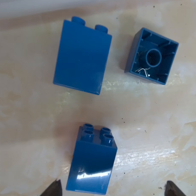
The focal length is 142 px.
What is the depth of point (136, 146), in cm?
14.3
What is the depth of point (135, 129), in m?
0.14
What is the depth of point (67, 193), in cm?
14.0
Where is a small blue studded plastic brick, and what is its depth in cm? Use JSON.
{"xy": [92, 167], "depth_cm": 10.6}
